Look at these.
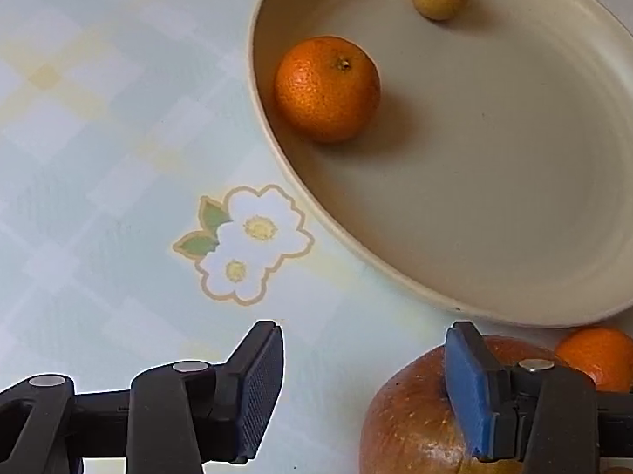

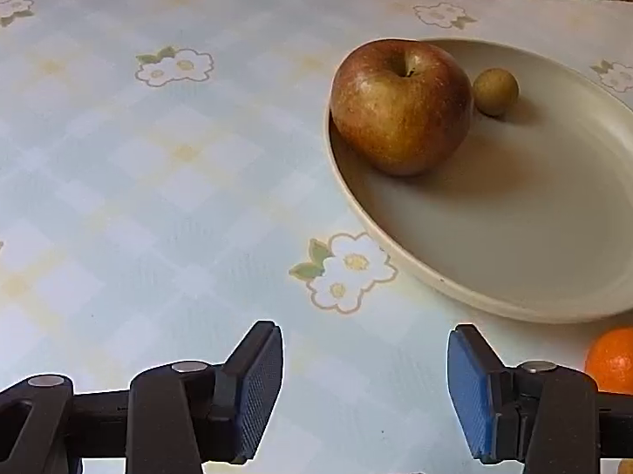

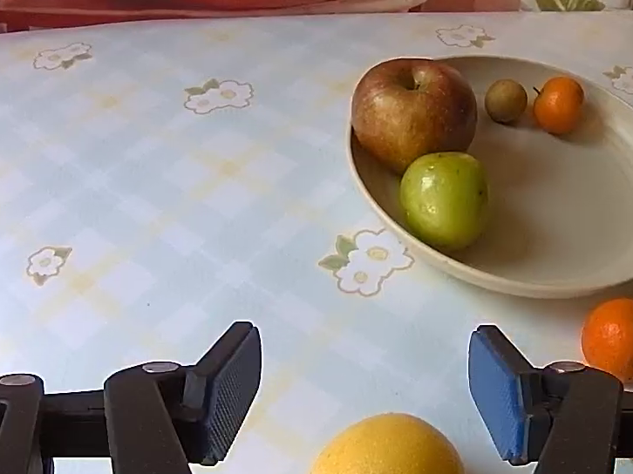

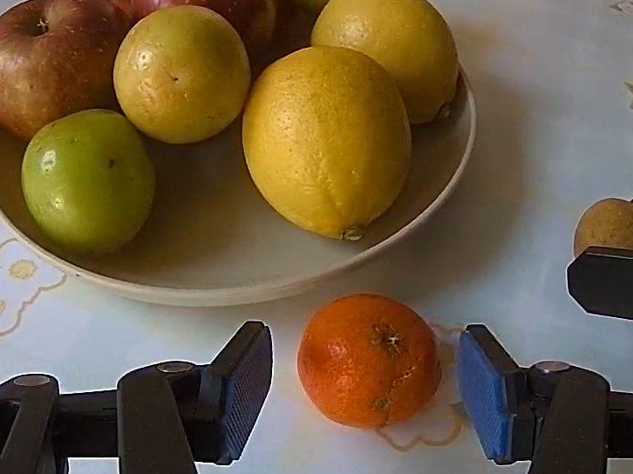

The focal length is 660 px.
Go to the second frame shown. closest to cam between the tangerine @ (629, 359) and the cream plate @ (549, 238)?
tangerine
